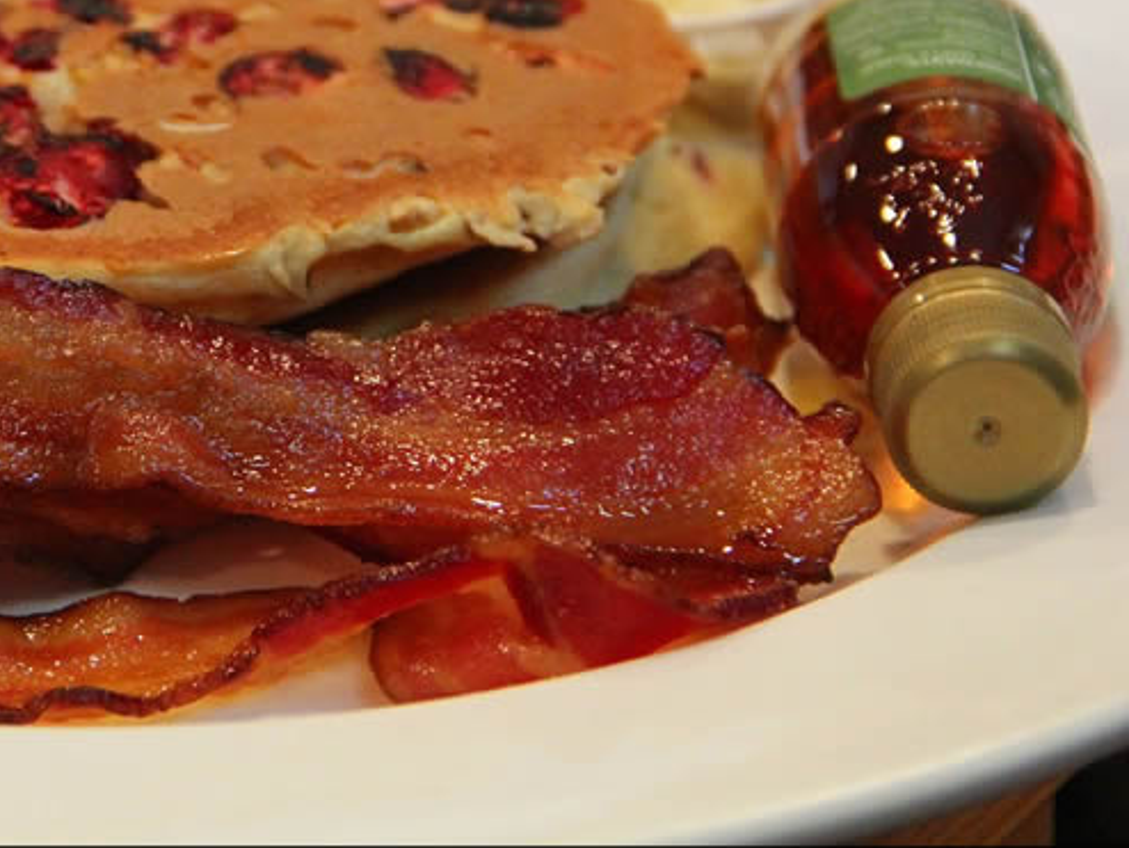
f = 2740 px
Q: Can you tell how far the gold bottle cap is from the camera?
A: 271 mm
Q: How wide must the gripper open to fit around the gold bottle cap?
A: 24 mm
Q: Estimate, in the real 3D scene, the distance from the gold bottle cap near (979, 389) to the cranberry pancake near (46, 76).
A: 117 mm
